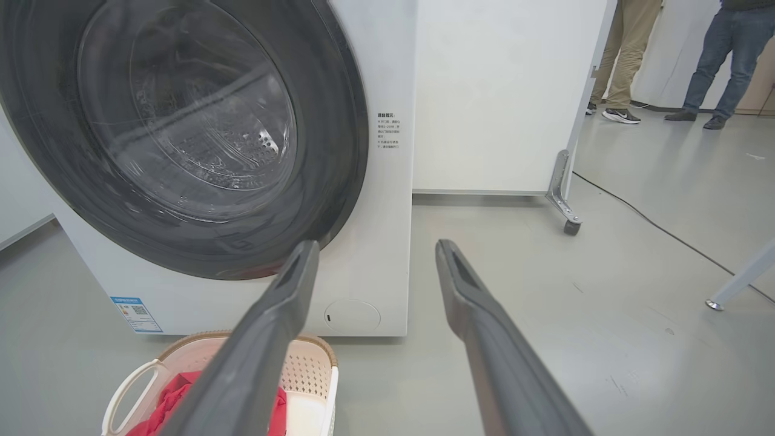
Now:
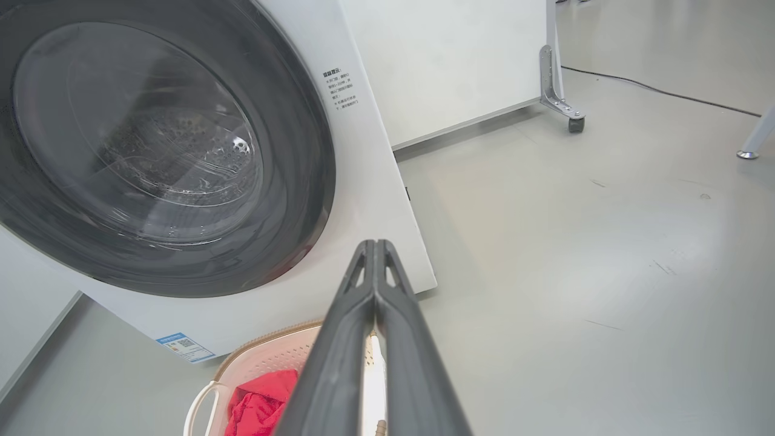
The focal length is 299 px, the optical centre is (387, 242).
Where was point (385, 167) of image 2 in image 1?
[400, 208]
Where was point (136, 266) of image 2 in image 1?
[126, 219]
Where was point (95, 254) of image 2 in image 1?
[91, 193]
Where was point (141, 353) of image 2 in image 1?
[84, 303]
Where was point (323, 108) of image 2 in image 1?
[366, 142]
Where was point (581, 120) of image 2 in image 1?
[577, 225]
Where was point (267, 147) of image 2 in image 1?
[301, 154]
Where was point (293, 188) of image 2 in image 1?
[311, 200]
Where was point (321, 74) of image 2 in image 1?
[375, 113]
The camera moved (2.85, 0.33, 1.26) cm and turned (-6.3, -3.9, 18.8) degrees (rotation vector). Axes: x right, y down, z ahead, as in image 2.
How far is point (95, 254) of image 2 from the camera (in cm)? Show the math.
Same point in image 1: (91, 193)
Lens distortion: too large to triangulate
Depth ≈ 44.7 cm
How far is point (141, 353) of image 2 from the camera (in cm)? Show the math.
Same point in image 1: (84, 303)
Lens distortion: too large to triangulate
Depth ≈ 84.3 cm
